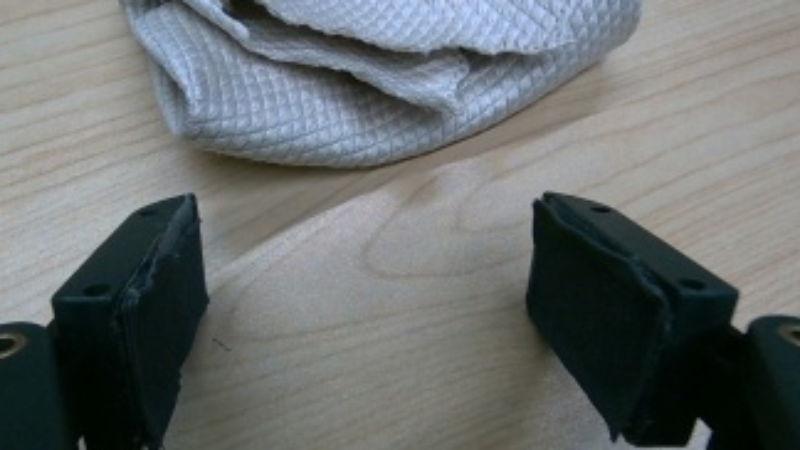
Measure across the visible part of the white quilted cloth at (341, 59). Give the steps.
Physical size ≈ 9.8 cm
Opposite edges: (151, 59), (596, 59)
Size in the image = 596 - 151 = 445 px
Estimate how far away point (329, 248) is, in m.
0.110
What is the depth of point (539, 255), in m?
0.090
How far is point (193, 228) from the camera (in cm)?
8.8
